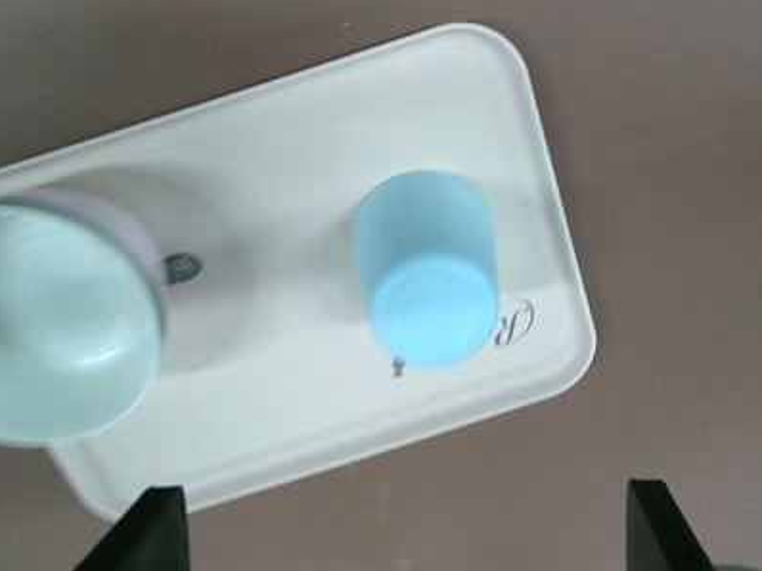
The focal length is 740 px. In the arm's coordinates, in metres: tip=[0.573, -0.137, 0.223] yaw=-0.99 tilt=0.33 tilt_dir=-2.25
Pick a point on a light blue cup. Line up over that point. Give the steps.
Light blue cup: pixel (424, 227)
Where the gripper would land: (387, 158)
Offset right in the picture ≈ 0.013 m
Offset up in the picture ≈ -0.012 m
Picture right, in the arm's axes = (cos(yaw), sin(yaw)) = (cos(-0.99), sin(-0.99)) = (0.549, -0.836)
Picture up, in the arm's axes = (-sin(yaw), cos(yaw)) = (0.836, 0.549)
Move = offset right × picture right + offset up × picture up = 0.013 × (0.549, -0.836) + (-0.012) × (0.836, 0.549) = (-0.003, -0.017) m
Goal = tip + move = (0.573, -0.137) + (-0.003, -0.017) = (0.570, -0.154) m
Length of the move = √((-0.003)² + (-0.017)²) = 0.017 m
Already lined up (within 0.02 m)? 0.017 < 0.02, so yes
